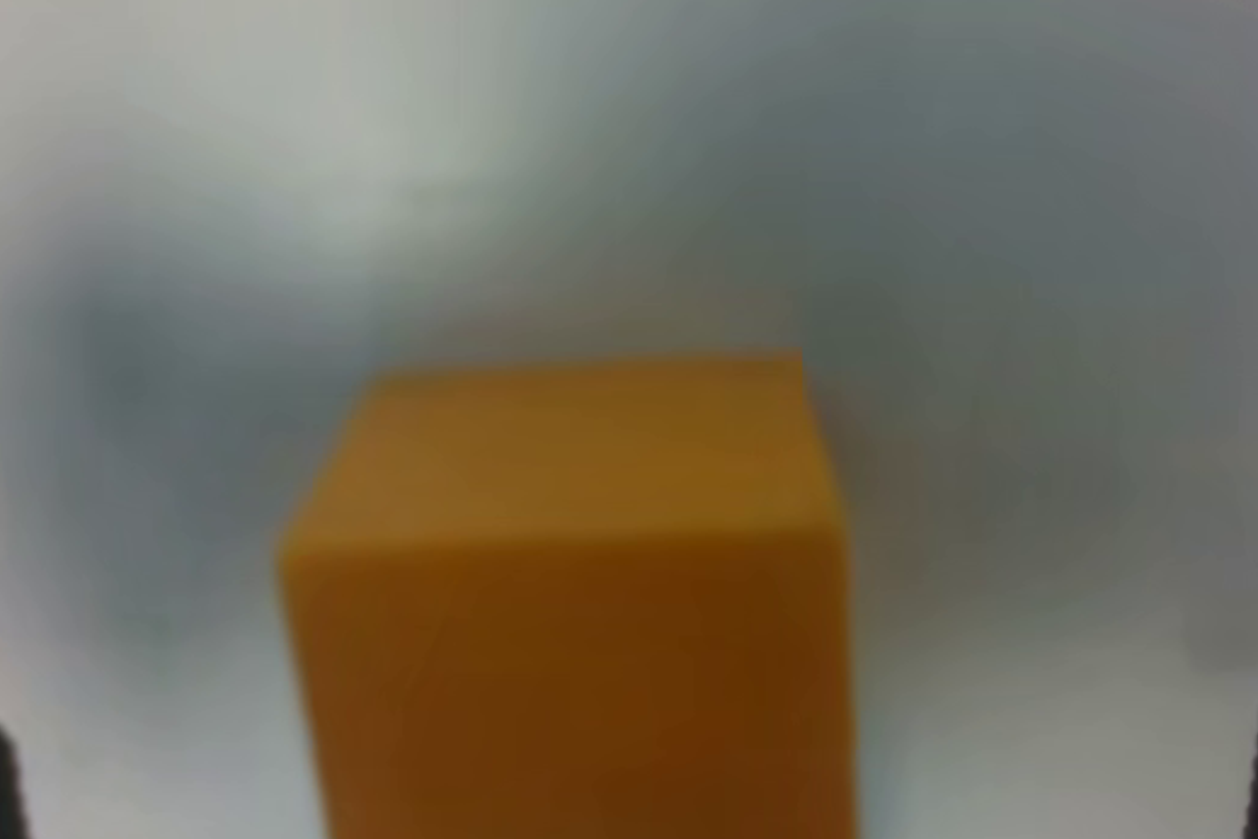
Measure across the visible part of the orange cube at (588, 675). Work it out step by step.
Real size: about 4.5 cm
Opposite edges: (301, 686), (848, 666)
Size in pixels = sqrt((848 - 301)^2 + (686 - 666)^2) = 547 px
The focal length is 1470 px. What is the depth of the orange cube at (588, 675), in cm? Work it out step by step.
Depth = focal length * real size / size in pixels = 1470 * 4.5 / 547 = 12.1 cm
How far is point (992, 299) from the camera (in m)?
0.150
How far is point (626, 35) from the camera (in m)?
0.144
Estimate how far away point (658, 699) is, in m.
0.121
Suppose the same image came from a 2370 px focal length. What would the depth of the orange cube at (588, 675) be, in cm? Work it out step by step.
Depth = focal length * real size / size in pixels = 2370 * 4.5 / 547 = 19.5 cm
